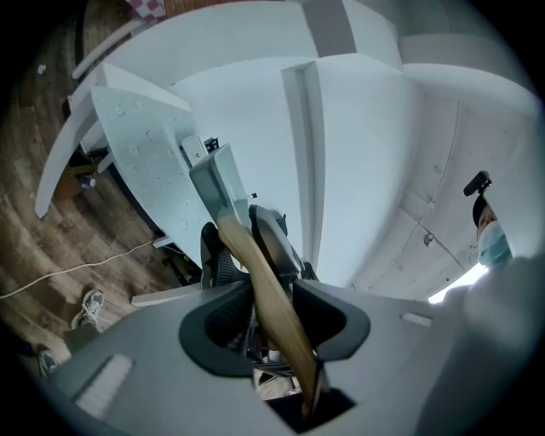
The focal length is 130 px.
Along the depth axis, the point at (302, 235) lies beyond the point at (259, 140) by 0.714 m.
The estimated depth of the point at (168, 220) from the camera is 0.225 m.
The point at (302, 235) and the point at (161, 249) sit about 1.435 m from each other.
The range from the camera to the point at (266, 146) is 0.780 m.
A straight line from the point at (163, 278) to the point at (348, 157) would be 1.747 m long.
